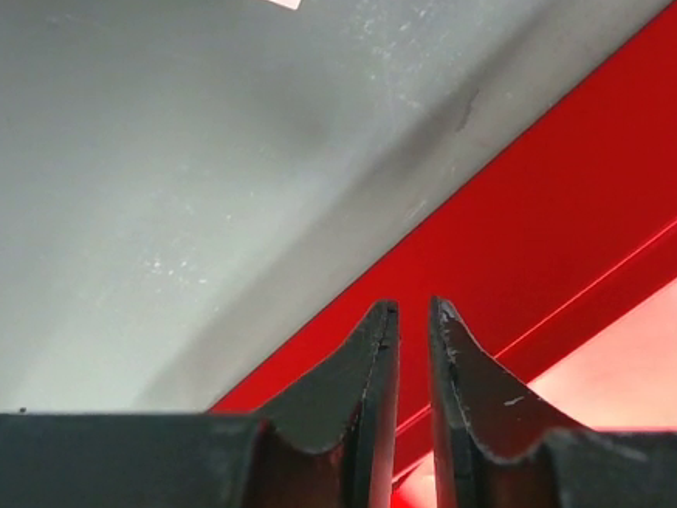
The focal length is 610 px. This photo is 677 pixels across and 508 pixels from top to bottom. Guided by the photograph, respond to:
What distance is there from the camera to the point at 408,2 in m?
0.138

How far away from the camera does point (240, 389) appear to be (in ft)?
0.752

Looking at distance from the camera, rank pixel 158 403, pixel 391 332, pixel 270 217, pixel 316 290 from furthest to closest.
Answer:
pixel 158 403
pixel 316 290
pixel 270 217
pixel 391 332

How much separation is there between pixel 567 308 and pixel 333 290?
86 mm

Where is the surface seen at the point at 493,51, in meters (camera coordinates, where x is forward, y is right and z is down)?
(0.152, 0.040, -0.053)

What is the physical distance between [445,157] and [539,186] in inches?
1.15

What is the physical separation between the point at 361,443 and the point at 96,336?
144mm

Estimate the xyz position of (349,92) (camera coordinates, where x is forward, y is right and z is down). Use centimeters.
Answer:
(15.2, 0.3, -4.1)

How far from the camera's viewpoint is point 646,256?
13.2cm

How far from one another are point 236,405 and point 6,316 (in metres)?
0.081

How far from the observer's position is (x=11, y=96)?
136 millimetres

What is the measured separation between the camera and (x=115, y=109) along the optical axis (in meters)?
0.143

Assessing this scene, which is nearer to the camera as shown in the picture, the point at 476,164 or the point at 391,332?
the point at 391,332

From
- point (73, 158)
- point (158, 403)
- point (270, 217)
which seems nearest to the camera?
point (73, 158)

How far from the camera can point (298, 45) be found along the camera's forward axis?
141mm

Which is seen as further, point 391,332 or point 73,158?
point 73,158

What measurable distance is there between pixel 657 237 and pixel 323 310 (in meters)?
0.115

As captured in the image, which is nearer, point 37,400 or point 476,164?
point 476,164

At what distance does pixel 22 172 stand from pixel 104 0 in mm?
49

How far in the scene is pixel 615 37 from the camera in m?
0.156

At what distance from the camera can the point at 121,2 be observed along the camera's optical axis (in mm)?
126

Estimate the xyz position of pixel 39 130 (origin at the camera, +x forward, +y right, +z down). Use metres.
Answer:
(0.143, -0.067, -0.028)

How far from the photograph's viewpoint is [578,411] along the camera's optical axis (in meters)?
0.290
